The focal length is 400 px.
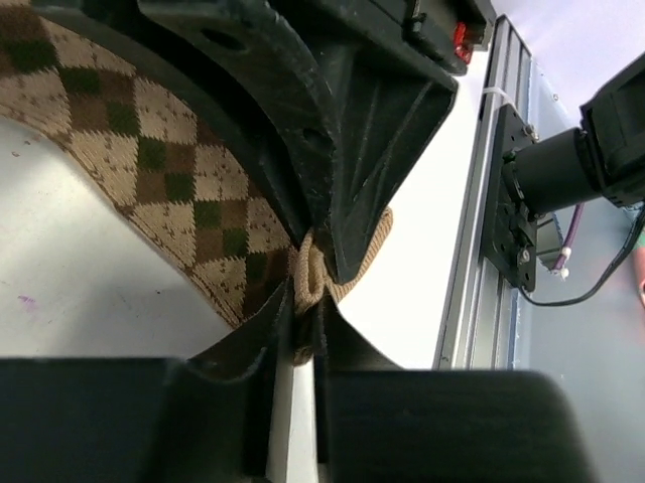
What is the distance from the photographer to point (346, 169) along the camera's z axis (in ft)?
0.357

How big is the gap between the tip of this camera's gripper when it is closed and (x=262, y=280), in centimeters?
2.3

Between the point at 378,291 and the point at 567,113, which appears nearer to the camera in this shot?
the point at 378,291

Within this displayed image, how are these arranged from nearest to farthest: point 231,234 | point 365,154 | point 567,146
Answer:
point 365,154
point 231,234
point 567,146

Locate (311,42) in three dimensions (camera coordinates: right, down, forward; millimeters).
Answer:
(-2, -37, 73)

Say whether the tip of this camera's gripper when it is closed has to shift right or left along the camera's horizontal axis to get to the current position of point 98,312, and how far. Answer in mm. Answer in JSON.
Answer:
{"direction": "left", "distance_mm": 66}

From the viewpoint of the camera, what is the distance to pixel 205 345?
0.147 m

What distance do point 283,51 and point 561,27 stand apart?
1.980 ft

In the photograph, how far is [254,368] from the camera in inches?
2.74

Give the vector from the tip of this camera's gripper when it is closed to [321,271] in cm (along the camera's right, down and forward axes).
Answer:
(0.6, -0.8, -1.4)

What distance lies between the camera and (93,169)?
13.3cm

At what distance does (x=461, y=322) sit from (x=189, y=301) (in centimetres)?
18.4

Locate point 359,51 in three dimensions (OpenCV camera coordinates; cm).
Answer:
(0.8, -4.0, 8.2)

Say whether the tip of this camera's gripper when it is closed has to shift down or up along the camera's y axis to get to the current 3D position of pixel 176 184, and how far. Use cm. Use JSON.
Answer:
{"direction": "up", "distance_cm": 4.0}

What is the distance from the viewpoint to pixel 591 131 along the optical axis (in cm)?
30.5

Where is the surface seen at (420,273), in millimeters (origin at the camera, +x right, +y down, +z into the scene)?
(63, 18, 249)

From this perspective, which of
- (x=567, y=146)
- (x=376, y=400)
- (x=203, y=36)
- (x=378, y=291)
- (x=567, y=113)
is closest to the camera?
(x=376, y=400)

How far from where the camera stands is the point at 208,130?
0.158 m

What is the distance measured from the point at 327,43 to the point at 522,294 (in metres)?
0.305

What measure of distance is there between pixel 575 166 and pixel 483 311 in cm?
14.0

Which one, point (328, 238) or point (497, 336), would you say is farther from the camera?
point (497, 336)

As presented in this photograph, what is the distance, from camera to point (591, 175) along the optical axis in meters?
0.304

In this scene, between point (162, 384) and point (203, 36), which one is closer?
point (162, 384)

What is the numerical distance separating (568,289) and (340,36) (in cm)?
42.9

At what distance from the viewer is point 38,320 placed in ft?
0.382

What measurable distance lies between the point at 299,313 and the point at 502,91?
0.414 m

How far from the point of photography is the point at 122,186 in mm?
138
